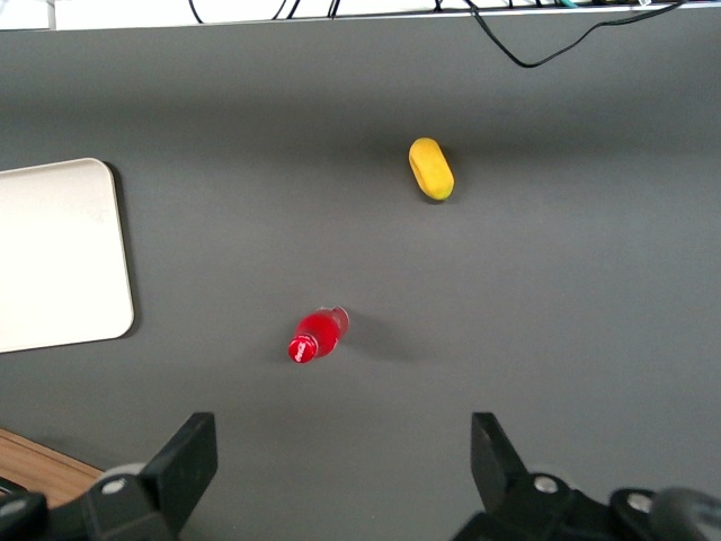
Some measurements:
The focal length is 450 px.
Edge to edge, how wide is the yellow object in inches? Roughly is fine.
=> 2 inches
